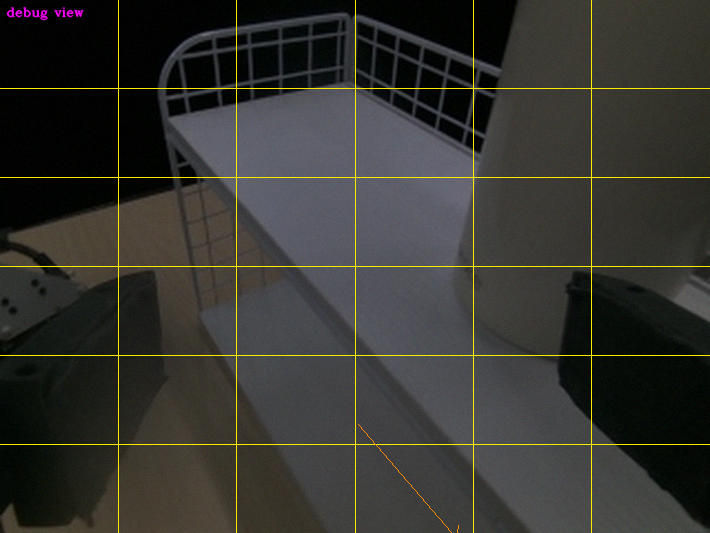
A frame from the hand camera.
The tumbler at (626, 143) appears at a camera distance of 5.2 inches.
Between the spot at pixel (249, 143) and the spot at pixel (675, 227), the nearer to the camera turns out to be the spot at pixel (675, 227).
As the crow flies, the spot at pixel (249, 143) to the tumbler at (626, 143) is 8.8 inches.
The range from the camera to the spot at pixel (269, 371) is 15.6 inches.
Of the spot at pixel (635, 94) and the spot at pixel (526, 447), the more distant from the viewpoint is the spot at pixel (526, 447).
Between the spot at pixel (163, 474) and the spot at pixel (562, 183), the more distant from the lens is the spot at pixel (163, 474).
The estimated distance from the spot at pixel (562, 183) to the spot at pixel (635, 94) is 1.1 inches.
